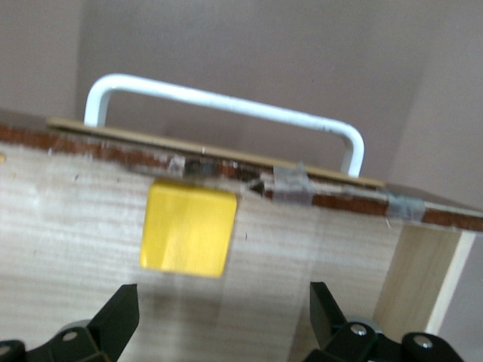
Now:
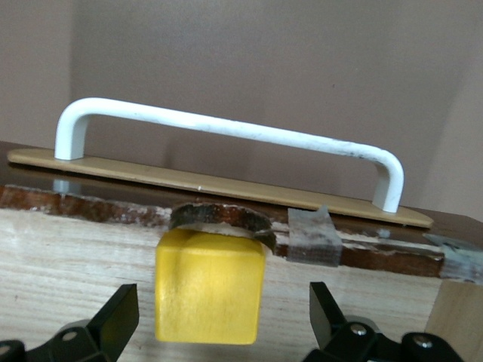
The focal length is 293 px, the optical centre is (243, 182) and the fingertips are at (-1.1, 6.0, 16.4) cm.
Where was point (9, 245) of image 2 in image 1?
[31, 205]
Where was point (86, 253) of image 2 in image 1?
[99, 212]
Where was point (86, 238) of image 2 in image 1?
[99, 200]
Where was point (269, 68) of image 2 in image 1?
[257, 63]
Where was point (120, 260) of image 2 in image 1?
[128, 219]
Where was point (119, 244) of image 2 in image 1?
[128, 206]
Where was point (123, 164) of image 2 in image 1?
[140, 132]
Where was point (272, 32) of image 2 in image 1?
[261, 32]
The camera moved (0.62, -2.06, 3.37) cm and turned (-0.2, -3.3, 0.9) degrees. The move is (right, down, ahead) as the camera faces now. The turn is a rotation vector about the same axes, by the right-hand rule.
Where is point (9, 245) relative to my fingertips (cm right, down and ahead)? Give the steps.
In image 1: (31, 205)
Lens distortion: small
Corrected for the turn = (31, 205) rotated by (0.2, 3.3, -0.9) degrees = (56, 206)
Shift in x = 56 - 9 = 47 px
Pixels from centre = 56 - 243 = -187 px
Depth = (focal length * move right - pixels from centre * move ahead) / shift = (293 * 0.62 - (-187) * 3.37) / 47 = (181.66 - (-630.19)) / 47 = 811.85 / 47 = 17.3 cm
Right of the camera: about -14.0 cm
Down from the camera: about 3.8 cm
Offset = (right, down, depth) - fingertips = (-14.0, 3.8, 17.3) - (-1.1, 6.0, 16.4) = (-12.9, -2.2, 0.9) cm
If I closed now, would that point be between the fingertips? no
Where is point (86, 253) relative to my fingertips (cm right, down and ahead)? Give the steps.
In image 1: (99, 212)
Lens distortion: small
Corrected for the turn = (99, 212) rotated by (0.2, 3.3, -0.9) degrees = (120, 212)
Shift in y = 212 - 253 = -41 px
Pixels from centre = 212 - 182 = 30 px
Depth = (focal length * move down - pixels from centre * move ahead) / shift = (293 * (-2.06) - 30 * 3.37) / (-41) = (-603.58 - 101.1) / (-41) = -704.68 / (-41) = 17.2 cm
Right of the camera = (x - centre x) * depth / focal length = (86 - 243) * 17.2 / 293 = -9.2 cm
Down from the camera = (y - centre y) * depth / focal length = (253 - 182) * 17.2 / 293 = 4.2 cm
Offset = (right, down, depth) - fingertips = (-9.2, 4.2, 17.2) - (-1.1, 6.0, 16.4) = (-8.1, -1.8, 0.8) cm
If I closed now, would that point be between the fingertips? no
